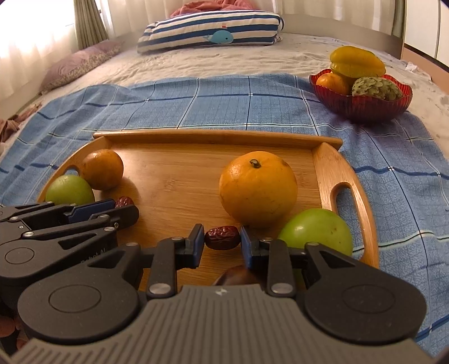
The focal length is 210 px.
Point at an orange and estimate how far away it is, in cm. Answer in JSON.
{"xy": [258, 187], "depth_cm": 15.6}
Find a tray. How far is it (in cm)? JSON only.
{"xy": [173, 168], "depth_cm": 25.0}
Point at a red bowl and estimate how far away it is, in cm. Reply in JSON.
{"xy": [359, 109], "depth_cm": 27.7}
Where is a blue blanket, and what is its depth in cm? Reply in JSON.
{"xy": [401, 170], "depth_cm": 21.4}
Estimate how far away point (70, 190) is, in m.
0.169
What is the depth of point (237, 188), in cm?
16.3
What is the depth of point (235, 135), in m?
0.263
